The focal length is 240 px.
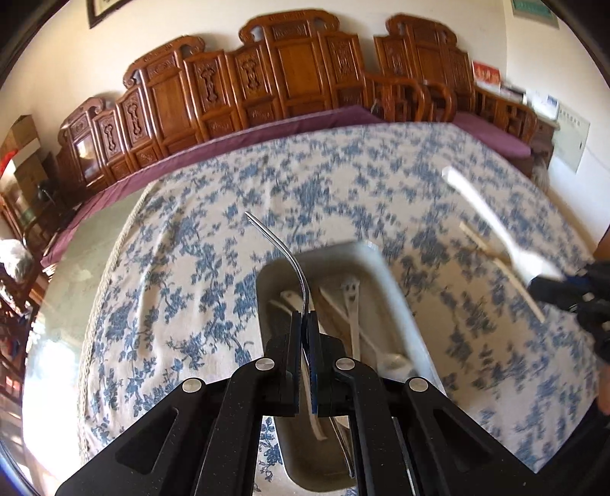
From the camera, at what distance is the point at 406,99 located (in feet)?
2.320

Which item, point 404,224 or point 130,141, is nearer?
point 404,224

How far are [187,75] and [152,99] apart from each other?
0.241 m

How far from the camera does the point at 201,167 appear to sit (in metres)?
0.547

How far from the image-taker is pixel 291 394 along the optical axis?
0.069 meters

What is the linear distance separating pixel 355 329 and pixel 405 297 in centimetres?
7.0

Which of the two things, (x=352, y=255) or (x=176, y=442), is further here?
(x=352, y=255)

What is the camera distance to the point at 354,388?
66 millimetres

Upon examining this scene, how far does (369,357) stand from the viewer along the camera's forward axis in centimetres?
20.4

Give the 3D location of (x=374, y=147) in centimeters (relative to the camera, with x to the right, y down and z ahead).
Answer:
(16.0, -25.8, 47.9)

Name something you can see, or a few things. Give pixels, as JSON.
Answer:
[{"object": "metal fork", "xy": [284, 252]}]

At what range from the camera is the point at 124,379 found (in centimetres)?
20.8

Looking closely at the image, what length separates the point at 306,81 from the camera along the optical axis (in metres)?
0.954

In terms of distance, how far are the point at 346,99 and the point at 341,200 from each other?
1023 mm

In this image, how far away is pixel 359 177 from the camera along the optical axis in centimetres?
40.0

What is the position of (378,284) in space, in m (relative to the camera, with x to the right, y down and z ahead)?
(0.078, 0.026, 0.236)

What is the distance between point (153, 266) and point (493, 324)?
485mm

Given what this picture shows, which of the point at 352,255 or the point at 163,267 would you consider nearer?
the point at 352,255
